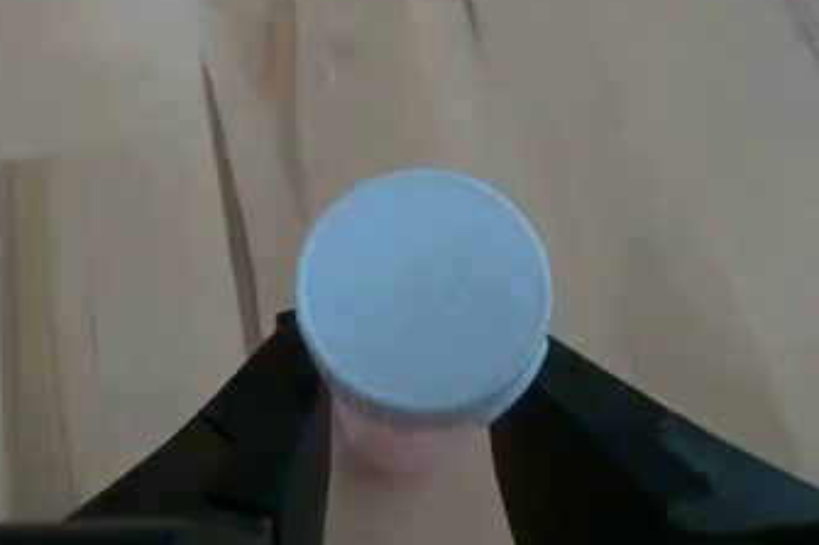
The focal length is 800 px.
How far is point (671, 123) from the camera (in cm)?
15.2
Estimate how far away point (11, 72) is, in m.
0.16
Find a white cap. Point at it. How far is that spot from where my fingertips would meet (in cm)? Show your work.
Where the fingertips would meet: at (426, 354), depth ≈ 10.9 cm
White cap: at (421, 287), depth ≈ 8.0 cm
Ahead = object depth − fingertip depth = 8.0 − 10.9 = -2.9 cm
Right of the fingertips ≈ -0.3 cm
Down from the fingertips ≈ -1.2 cm
Straight-line distance = √(ahead² + right² + down²) = √((-2.9)² + (-0.3)² + (-1.2)²) = 3.2 cm
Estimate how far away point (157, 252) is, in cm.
14.8
